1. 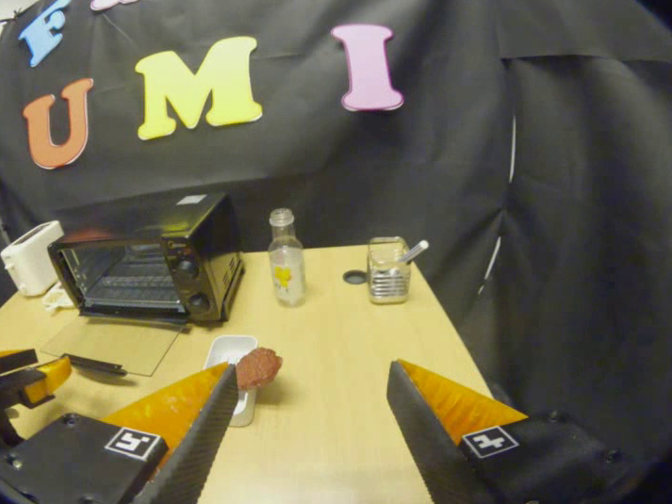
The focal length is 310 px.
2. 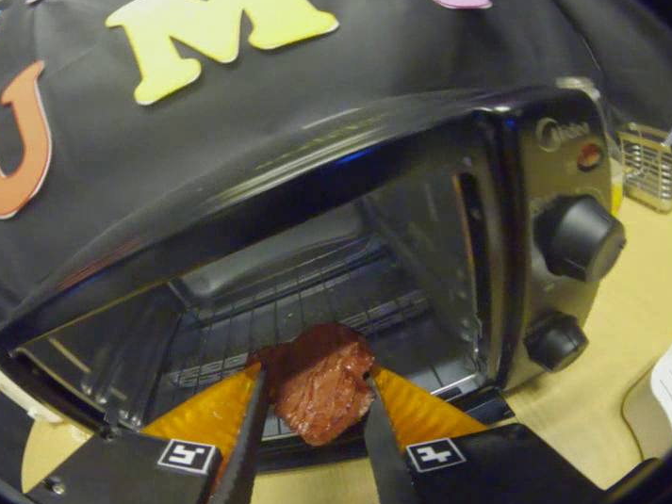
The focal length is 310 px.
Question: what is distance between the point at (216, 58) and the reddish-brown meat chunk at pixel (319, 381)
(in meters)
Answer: roughly 0.506 m

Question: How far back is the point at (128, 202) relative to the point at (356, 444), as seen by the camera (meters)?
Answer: roughly 0.244 m

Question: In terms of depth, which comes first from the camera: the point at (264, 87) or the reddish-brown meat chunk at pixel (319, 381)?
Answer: the reddish-brown meat chunk at pixel (319, 381)

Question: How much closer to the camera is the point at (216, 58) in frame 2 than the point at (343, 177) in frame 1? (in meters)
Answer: 0.429 m

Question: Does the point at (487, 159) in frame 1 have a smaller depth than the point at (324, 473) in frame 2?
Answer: no

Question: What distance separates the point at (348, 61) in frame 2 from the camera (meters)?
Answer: roughly 0.394 m

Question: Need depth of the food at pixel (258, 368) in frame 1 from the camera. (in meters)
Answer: roughly 0.317 m

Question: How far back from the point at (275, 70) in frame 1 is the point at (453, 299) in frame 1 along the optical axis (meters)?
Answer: roughly 0.368 m

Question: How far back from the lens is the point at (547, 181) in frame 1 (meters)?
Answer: roughly 0.639 m

